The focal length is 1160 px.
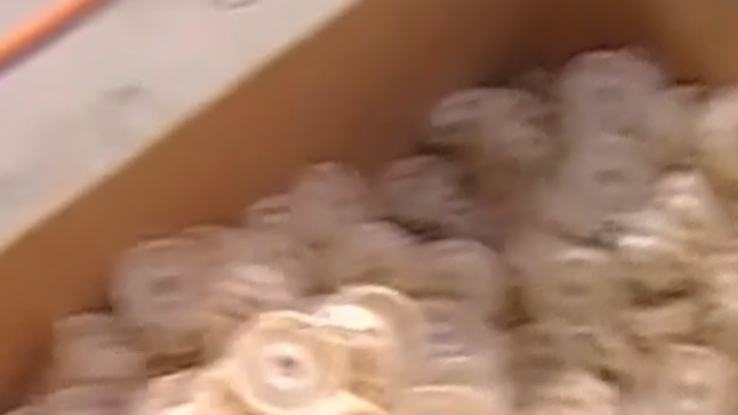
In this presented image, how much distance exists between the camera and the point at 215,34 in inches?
46.71

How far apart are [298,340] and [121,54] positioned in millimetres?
544

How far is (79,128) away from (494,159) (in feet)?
1.37

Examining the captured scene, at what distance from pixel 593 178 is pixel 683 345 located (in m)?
0.15

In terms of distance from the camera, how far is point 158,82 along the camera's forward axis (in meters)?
1.18

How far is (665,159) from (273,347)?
367mm

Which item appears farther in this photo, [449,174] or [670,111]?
[449,174]

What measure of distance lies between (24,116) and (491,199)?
18.24 inches

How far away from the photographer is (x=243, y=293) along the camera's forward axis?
773mm

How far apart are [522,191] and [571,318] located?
0.457 feet

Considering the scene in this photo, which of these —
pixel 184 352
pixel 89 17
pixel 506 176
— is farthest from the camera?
pixel 89 17

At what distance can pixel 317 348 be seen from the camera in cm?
72.7

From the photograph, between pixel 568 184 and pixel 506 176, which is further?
pixel 506 176

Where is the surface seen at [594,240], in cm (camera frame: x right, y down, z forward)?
(17.8, 2.6, 90.3)

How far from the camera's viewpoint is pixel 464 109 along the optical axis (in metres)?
1.00

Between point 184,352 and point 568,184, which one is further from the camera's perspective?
point 568,184

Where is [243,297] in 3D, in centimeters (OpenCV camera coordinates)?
(-8.2, 5.9, 76.9)

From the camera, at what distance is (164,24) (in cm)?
118.4

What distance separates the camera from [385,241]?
888 millimetres

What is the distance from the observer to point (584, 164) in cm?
91.1

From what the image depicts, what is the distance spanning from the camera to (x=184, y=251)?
2.841ft

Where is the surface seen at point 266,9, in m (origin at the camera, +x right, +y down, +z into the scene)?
(-0.107, -0.209, 1.231)

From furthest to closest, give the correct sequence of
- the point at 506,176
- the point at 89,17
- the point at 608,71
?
the point at 89,17 > the point at 506,176 > the point at 608,71
